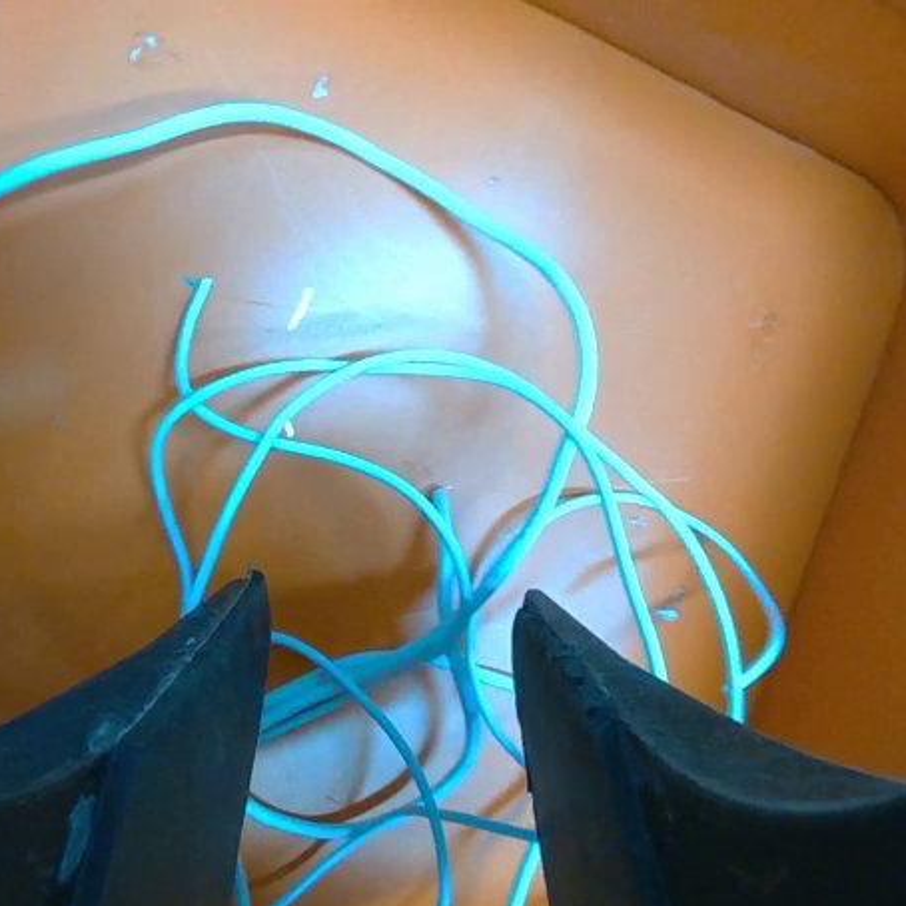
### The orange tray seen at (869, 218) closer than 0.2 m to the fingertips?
Yes.

